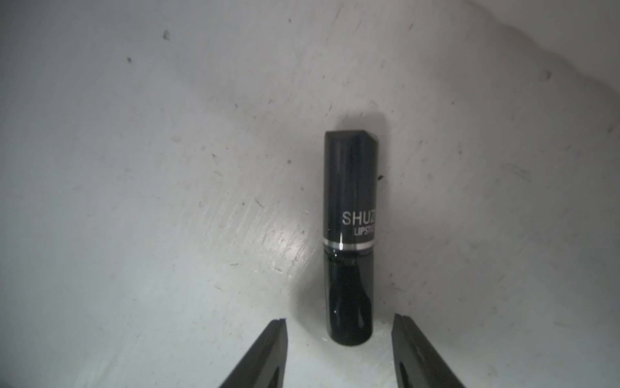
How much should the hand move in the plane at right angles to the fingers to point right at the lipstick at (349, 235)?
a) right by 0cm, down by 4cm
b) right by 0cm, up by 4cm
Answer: b
